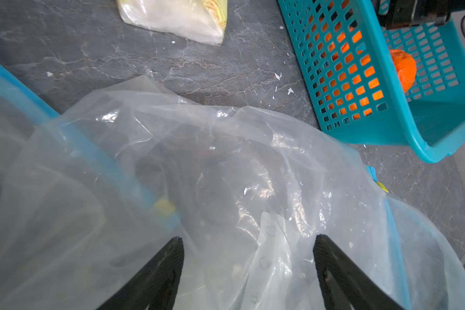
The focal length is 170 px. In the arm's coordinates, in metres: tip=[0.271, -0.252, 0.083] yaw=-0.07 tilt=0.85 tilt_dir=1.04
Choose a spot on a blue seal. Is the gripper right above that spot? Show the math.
Blue seal: at (136, 186)
Going straight down, the gripper lands at: (215, 230)
Gap right in the picture: about -0.064 m
Gap up in the picture: about 0.034 m
Picture right, in the arm's axes = (cos(yaw), sin(yaw)) = (cos(-0.07), sin(-0.07)) = (0.998, -0.070)
Picture up, in the arm's axes = (-sin(yaw), cos(yaw)) = (0.070, 0.998)
Move = gap right * picture right + gap up * picture up = -0.064 * (0.998, -0.070) + 0.034 * (0.070, 0.998) = (-0.061, 0.038) m
Goal = tip + move = (0.271, -0.252) + (-0.061, 0.038) = (0.210, -0.214) m
Length of the move = sqrt((-0.061)^2 + 0.038^2) = 0.072 m
Lined up (within 0.02 m)? 0.072 >= 0.02, so no
